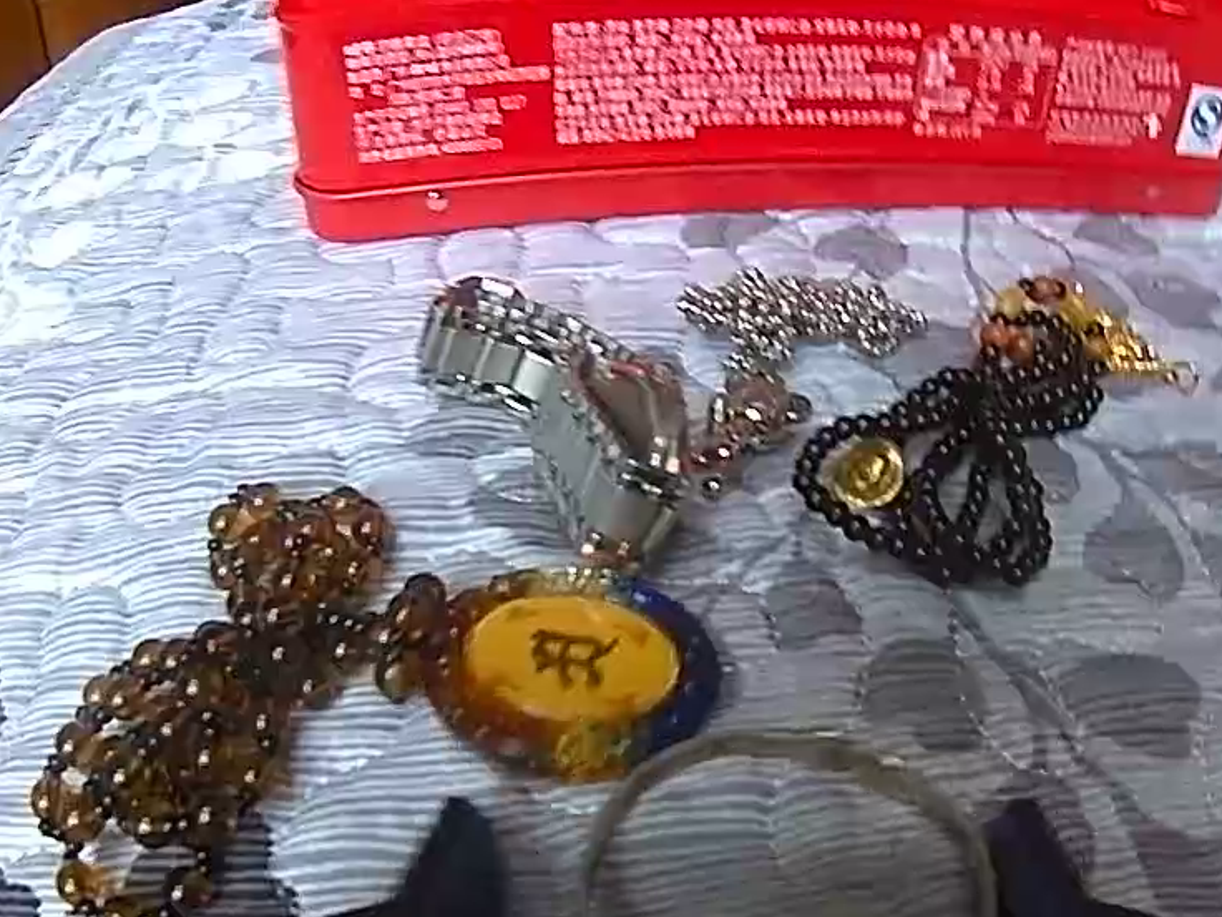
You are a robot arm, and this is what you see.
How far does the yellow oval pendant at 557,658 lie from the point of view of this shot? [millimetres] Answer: 132 millimetres.
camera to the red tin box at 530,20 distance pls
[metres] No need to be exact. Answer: 0.18 metres.
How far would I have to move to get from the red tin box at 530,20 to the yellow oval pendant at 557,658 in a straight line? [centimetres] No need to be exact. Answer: 13 centimetres.
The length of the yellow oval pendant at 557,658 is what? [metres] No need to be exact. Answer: 0.03 metres.
